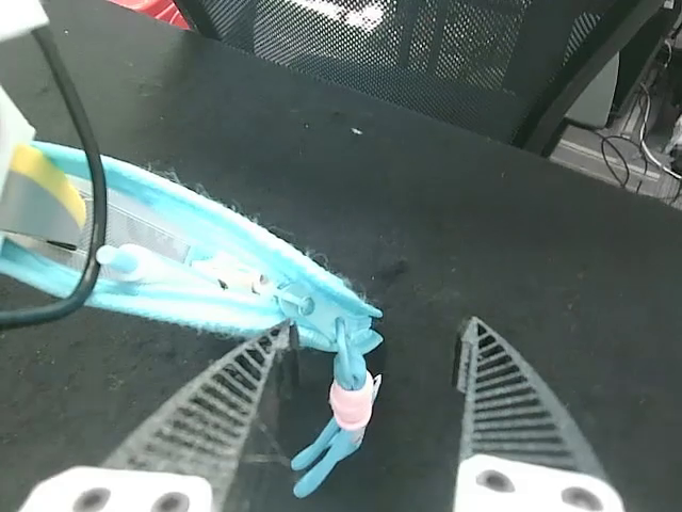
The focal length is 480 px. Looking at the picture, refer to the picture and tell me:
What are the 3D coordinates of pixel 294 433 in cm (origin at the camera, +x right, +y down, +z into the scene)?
(-3.2, 10.1, 27.4)

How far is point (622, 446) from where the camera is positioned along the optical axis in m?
0.270

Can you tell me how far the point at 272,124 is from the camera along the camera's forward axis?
401mm

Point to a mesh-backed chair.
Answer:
(426, 53)

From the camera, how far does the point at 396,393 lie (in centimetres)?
28.5

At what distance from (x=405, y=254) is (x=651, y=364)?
0.543 ft

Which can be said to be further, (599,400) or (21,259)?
(599,400)

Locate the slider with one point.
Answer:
(298, 306)

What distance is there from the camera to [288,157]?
1.250ft

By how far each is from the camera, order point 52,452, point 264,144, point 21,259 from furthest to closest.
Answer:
1. point 264,144
2. point 52,452
3. point 21,259

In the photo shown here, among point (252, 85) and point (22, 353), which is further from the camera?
point (252, 85)

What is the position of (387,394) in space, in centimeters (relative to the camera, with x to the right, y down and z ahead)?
(2.2, 8.2, 28.5)

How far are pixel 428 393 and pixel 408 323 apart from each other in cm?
4.5

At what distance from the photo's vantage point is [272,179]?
369 mm

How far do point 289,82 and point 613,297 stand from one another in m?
0.311

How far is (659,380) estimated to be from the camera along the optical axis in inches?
11.40

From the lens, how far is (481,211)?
354mm

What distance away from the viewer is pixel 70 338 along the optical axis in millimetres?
303

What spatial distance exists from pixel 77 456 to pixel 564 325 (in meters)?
0.299
